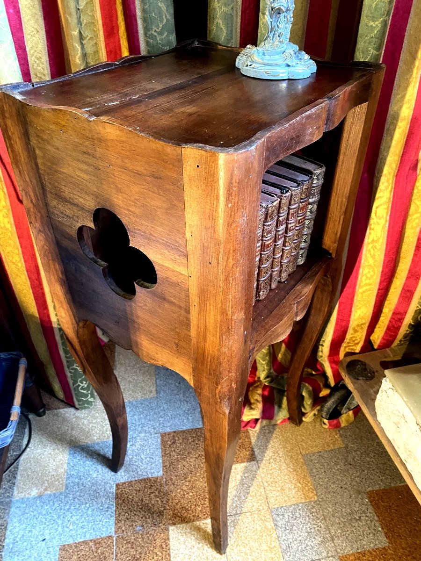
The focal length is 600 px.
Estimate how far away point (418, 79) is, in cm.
97.6
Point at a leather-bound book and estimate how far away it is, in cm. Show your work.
Pixel: (280, 224)
Edges: (275, 288), (279, 177)
Size in the image = √((279 - 275)² + (288 - 177)²) = 111 px
Actual size ≈ 16.5 cm
Distance from the camera = focal length × actual size / size in the image = 600 × 16.5 / 111 = 89.2 cm
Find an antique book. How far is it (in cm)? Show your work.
Pixel: (290, 215)
Edges: (286, 280), (289, 170)
Size in the image = √((289 - 286)² + (280 - 170)²) = 110 px
Actual size ≈ 17.0 cm
Distance from the camera = focal length × actual size / size in the image = 600 × 17.0 / 110 = 92.7 cm
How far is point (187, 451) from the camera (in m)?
1.322
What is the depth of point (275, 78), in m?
0.916
